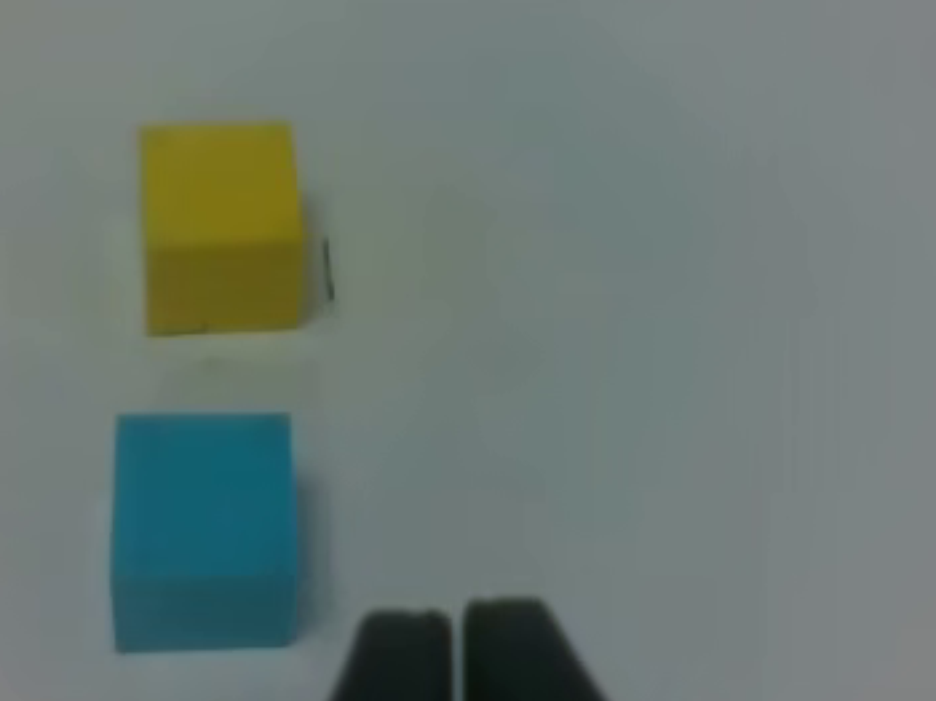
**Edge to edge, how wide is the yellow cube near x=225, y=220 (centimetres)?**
A gripper closing on the yellow cube near x=225, y=220 needs an opening of about 3.8 centimeters.

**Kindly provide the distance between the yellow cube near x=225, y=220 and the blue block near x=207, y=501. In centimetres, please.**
The estimated distance from the blue block near x=207, y=501 to the yellow cube near x=225, y=220 is 7.6 centimeters.

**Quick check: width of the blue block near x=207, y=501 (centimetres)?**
Width-wise, the blue block near x=207, y=501 comes in at 3.9 centimeters.

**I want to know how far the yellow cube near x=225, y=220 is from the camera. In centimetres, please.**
The yellow cube near x=225, y=220 sits 38.8 centimeters from the camera.

